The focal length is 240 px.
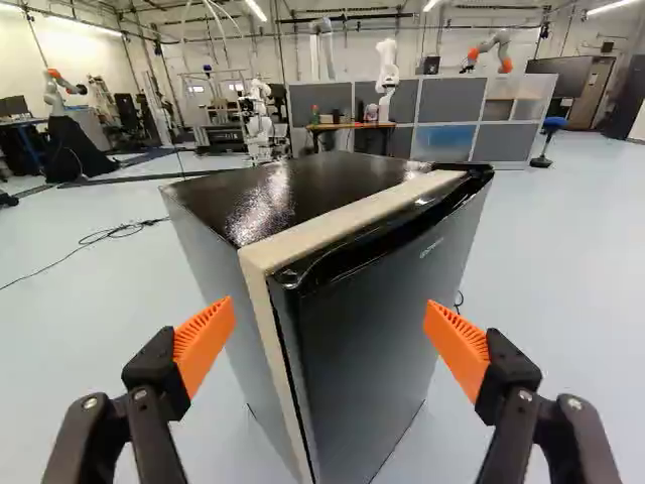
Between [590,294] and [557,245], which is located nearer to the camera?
[590,294]

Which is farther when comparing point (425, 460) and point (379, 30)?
point (379, 30)

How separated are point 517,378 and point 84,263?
2599 millimetres

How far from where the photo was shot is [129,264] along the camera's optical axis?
176.3 cm

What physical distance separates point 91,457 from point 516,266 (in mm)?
1963

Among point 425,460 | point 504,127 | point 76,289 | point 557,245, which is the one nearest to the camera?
point 425,460

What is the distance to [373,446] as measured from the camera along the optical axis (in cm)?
54.2

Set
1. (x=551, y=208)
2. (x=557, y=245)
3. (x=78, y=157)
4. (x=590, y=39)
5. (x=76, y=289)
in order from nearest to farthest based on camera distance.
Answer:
(x=76, y=289)
(x=557, y=245)
(x=551, y=208)
(x=78, y=157)
(x=590, y=39)

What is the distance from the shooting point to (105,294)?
1469 millimetres

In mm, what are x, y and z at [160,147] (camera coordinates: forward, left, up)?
(6287, 4521, 2757)

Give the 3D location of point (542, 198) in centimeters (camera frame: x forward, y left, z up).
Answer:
(258.9, -230.2, 59.0)

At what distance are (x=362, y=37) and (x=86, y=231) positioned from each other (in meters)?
7.478

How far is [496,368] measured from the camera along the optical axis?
11.0cm

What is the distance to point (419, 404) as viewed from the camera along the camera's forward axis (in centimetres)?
80.7

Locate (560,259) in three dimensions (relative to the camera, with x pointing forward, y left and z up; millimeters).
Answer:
(1607, -1556, -51)

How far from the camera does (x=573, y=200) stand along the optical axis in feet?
8.246

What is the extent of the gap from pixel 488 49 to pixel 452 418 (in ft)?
14.320

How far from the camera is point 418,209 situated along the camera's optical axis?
1.029ft

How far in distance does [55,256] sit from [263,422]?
7.951 feet

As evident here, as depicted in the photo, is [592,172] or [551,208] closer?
[551,208]

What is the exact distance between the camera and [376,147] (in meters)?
3.331

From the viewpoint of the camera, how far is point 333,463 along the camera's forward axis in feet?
1.316

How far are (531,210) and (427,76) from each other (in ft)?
7.014
